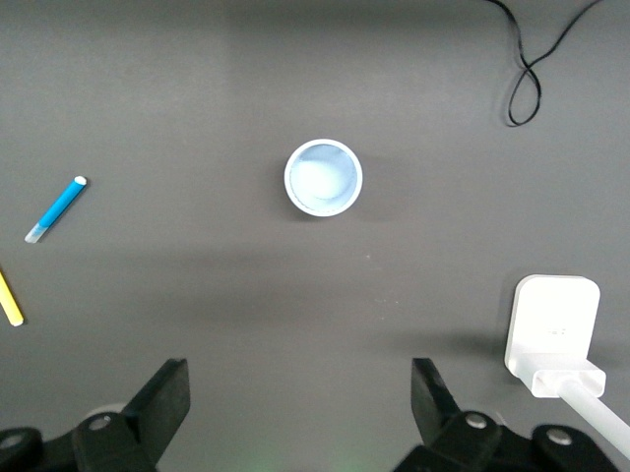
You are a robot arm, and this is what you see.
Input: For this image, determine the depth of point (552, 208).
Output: Depth: 548 mm.
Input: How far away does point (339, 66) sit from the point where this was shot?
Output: Roughly 510 mm.
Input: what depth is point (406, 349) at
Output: Approximately 607 mm.
